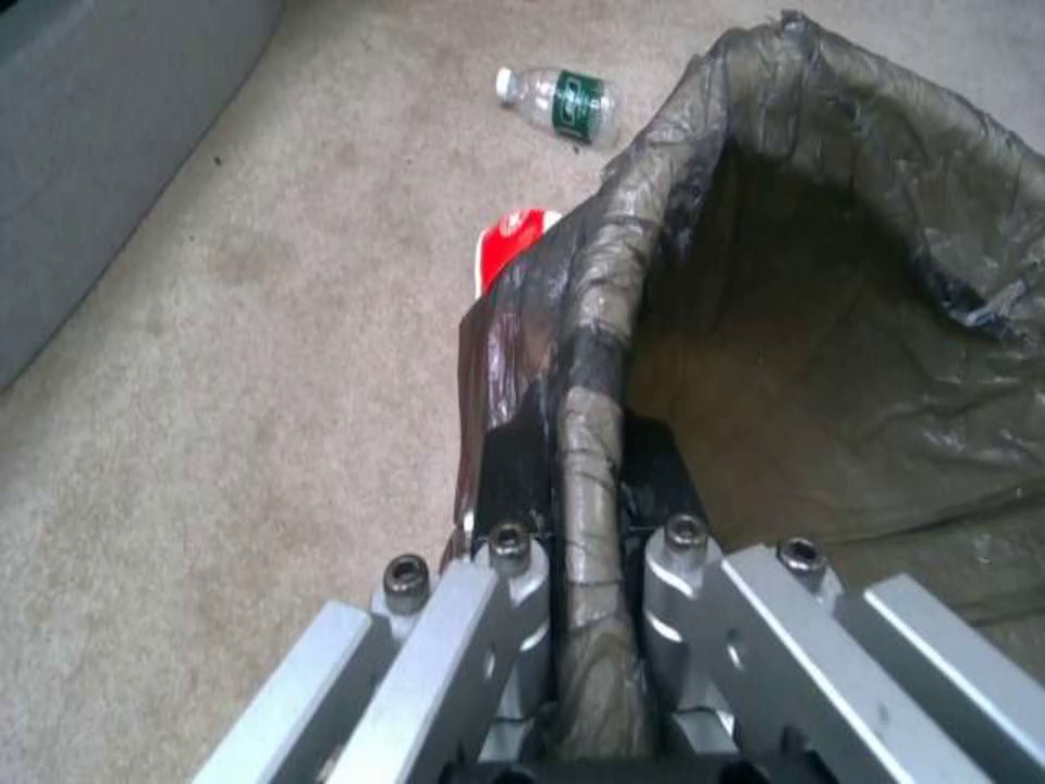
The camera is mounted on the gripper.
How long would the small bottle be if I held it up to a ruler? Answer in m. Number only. 0.176
